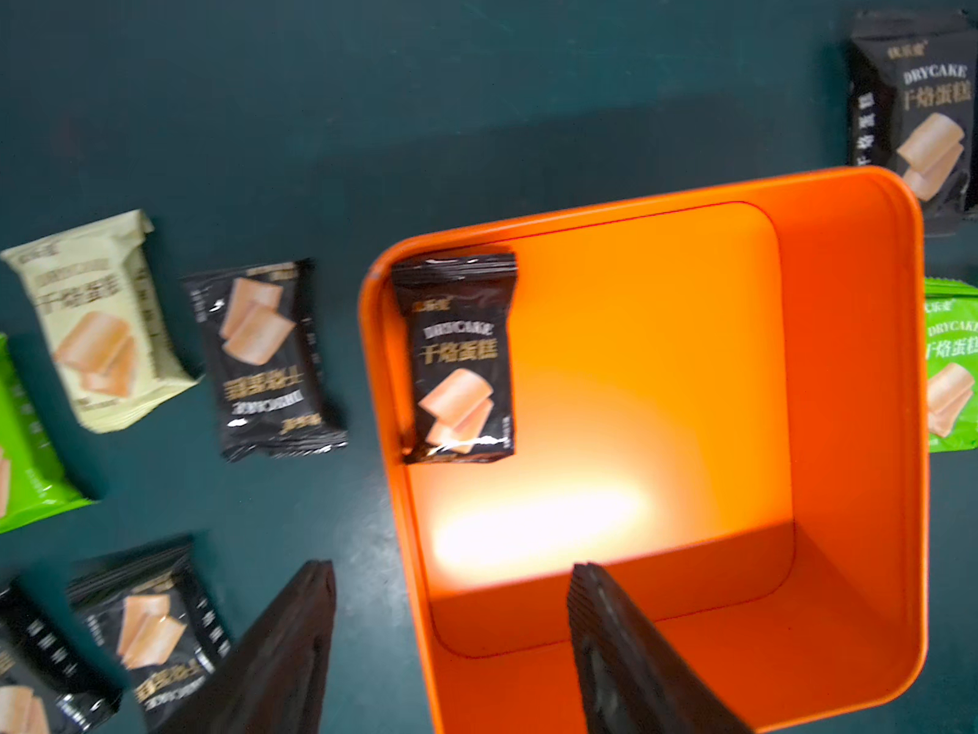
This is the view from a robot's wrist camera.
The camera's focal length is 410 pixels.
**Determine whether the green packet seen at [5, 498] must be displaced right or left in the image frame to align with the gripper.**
Right

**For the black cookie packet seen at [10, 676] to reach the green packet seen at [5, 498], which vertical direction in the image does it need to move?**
Up

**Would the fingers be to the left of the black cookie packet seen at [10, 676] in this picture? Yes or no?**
No

